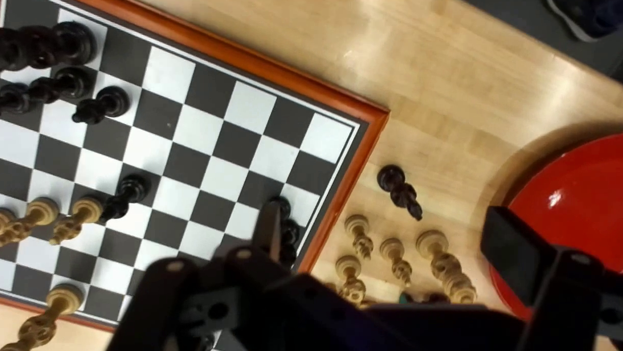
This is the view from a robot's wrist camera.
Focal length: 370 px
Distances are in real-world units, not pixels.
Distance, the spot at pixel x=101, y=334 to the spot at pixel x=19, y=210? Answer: 17.9 centimeters
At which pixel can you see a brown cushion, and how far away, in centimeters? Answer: I don't see a brown cushion.
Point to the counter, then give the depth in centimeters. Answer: x=447, y=96, 37.9 centimeters
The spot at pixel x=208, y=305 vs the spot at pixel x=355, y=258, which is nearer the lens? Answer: the spot at pixel x=208, y=305
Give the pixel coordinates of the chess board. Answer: x=198, y=129
